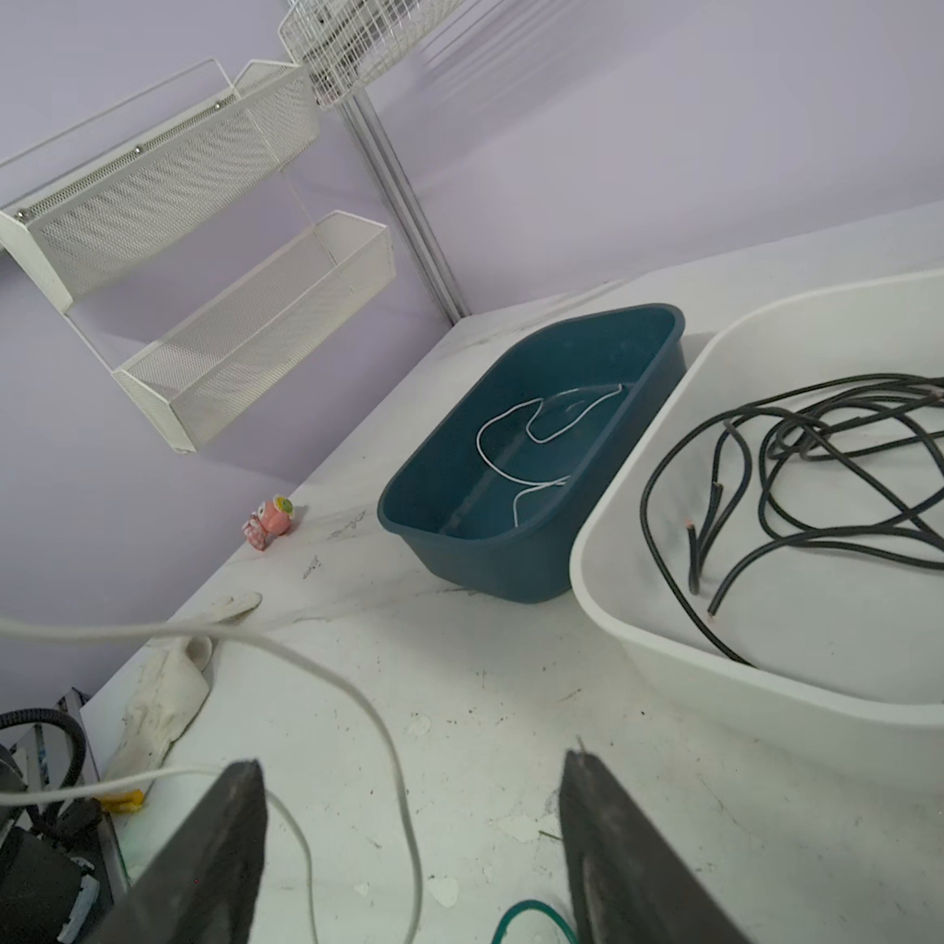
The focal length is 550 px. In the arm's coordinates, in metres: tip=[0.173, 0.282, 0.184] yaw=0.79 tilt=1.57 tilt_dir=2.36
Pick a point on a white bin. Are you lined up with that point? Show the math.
White bin: pixel (862, 627)
Where the gripper would land if lowered vertically: below the picture
Offset right in the picture ≈ 0.131 m
Offset up in the picture ≈ 0.117 m
Picture right, in the arm's axes = (cos(yaw), sin(yaw)) = (cos(0.79), sin(0.79)) = (0.704, 0.710)
Picture up, in the arm's axes = (-sin(yaw), cos(yaw)) = (-0.710, 0.704)
Move = offset right × picture right + offset up × picture up = 0.131 × (0.704, 0.710) + 0.117 × (-0.710, 0.704) = (0.009, 0.175) m
Target = tip + move = (0.173, 0.282) + (0.009, 0.175) = (0.182, 0.457) m
Distance to move = √(0.009² + 0.175²) = 0.175 m
Lined up (within 0.02 m)? 0.175 ≥ 0.02, so no
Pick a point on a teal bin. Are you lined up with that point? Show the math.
Teal bin: pixel (602, 367)
Where the gripper would land if lowered vertically: below the picture
Offset right in the picture ≈ 0.123 m
Offset up in the picture ≈ 0.394 m
Picture right, in the arm's axes = (cos(yaw), sin(yaw)) = (cos(0.79), sin(0.79)) = (0.704, 0.710)
Picture up, in the arm's axes = (-sin(yaw), cos(yaw)) = (-0.710, 0.704)
Move = offset right × picture right + offset up × picture up = 0.123 × (0.704, 0.710) + 0.394 × (-0.710, 0.704) = (-0.193, 0.365) m
Target = tip + move = (0.173, 0.282) + (-0.193, 0.365) = (-0.020, 0.647) m
Distance to move = √((-0.193)² + 0.365²) = 0.413 m
Lined up (within 0.02 m)? 0.413 ≥ 0.02, so no
